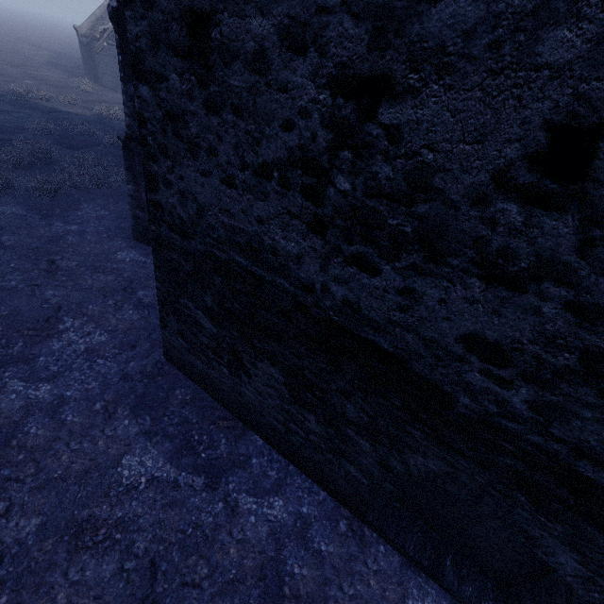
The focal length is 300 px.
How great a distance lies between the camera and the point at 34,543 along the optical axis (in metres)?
2.79

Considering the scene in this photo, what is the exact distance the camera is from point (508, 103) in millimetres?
1273

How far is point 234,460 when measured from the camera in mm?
3701

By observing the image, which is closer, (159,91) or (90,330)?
(159,91)

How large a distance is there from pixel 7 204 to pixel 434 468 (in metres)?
10.2

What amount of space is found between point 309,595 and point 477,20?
431 cm

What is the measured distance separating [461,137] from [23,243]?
8101 mm

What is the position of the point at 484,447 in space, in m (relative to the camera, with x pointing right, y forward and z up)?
(1.25, 2.07, -1.00)

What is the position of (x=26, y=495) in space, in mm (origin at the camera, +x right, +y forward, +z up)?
(-2770, 3041, -1953)

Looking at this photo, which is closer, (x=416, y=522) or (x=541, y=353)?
(x=541, y=353)

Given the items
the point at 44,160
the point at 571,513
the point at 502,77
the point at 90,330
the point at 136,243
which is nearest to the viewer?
the point at 502,77

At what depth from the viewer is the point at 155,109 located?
101 inches

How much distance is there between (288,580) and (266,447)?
1312 mm

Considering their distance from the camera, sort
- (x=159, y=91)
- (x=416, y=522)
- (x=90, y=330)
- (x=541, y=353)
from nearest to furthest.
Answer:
(x=541, y=353)
(x=159, y=91)
(x=416, y=522)
(x=90, y=330)

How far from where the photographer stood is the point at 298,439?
11.3 feet

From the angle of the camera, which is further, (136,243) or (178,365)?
(136,243)

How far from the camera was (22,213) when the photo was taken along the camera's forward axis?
7090mm

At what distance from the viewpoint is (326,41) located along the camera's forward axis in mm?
1588

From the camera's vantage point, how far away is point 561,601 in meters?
2.43

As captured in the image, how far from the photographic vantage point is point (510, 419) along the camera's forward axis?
187 cm

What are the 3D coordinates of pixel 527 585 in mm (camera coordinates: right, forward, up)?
(2127, 2854, -2680)

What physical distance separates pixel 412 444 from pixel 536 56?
2.45 metres

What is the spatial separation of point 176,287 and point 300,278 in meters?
1.89
